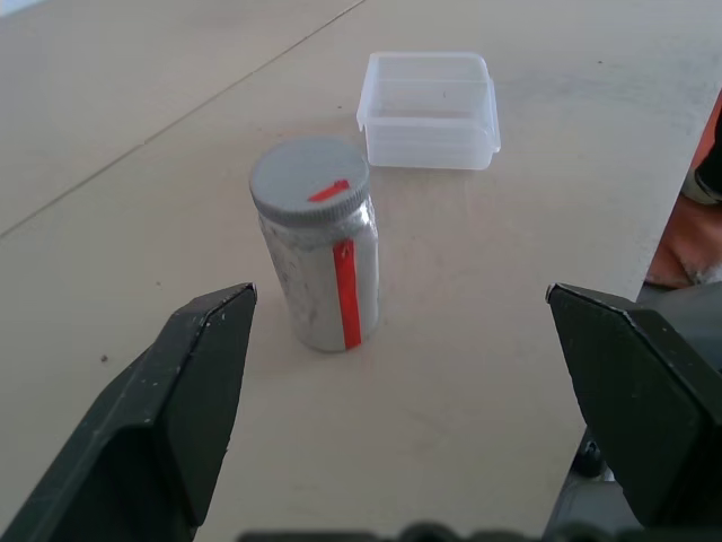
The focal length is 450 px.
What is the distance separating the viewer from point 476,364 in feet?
0.756

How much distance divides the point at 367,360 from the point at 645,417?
172 mm

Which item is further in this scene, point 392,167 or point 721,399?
point 392,167

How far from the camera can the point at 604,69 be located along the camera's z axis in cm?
40.8

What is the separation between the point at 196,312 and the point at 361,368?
162mm

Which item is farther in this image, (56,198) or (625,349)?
(56,198)

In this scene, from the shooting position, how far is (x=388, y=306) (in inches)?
10.09

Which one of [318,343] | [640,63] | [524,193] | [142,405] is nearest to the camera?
[142,405]

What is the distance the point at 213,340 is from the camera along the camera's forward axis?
0.251 ft

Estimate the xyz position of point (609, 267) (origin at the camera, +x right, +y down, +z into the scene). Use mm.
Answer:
(151, -3, 269)

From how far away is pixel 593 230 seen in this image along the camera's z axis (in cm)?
28.7

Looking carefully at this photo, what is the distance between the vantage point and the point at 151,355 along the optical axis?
0.223 ft

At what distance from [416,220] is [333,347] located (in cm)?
11.1

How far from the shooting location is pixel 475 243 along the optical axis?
0.284m

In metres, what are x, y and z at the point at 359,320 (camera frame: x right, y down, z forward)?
(-0.001, 0.024, 0.225)

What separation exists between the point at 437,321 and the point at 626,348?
0.572 ft

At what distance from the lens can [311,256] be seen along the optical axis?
183 millimetres

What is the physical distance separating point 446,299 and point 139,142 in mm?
295

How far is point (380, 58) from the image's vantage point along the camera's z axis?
1.169ft

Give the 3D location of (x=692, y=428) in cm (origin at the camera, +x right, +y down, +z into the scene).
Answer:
(4.6, 2.2, 6.1)

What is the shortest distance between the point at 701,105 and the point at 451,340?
32.0cm

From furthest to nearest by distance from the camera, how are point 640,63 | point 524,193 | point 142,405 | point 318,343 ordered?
point 640,63
point 524,193
point 318,343
point 142,405

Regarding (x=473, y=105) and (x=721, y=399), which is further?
(x=473, y=105)
